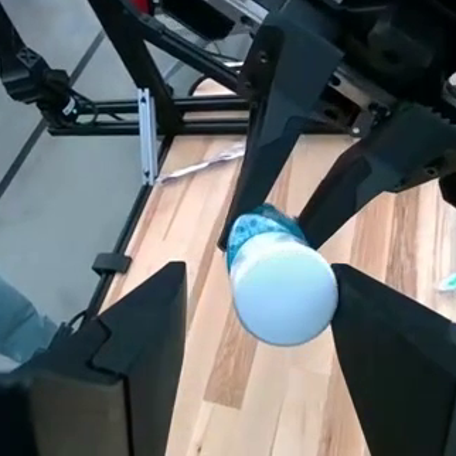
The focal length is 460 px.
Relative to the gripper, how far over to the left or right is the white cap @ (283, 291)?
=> 0.4 cm to the right
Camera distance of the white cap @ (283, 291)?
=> 9.5 cm
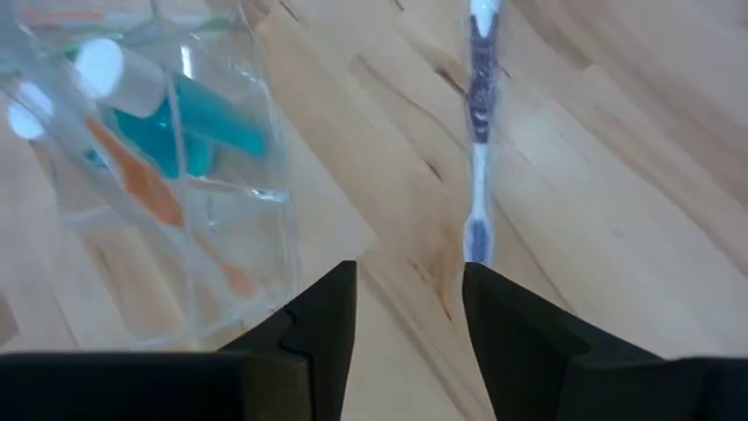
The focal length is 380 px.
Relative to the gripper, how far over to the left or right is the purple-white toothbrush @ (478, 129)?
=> 4.1 cm to the right
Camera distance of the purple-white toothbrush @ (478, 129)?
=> 18.8 cm
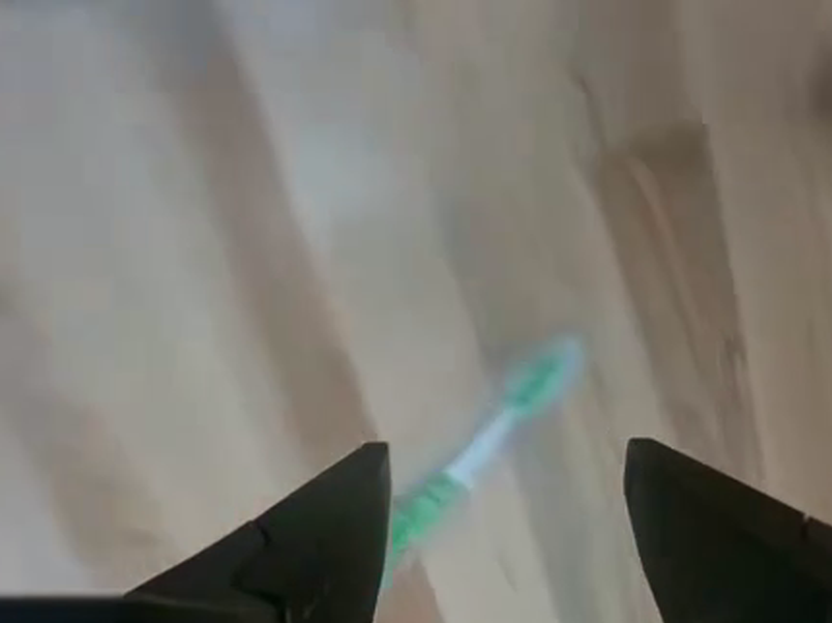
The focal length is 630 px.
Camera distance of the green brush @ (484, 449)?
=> 22.5 cm
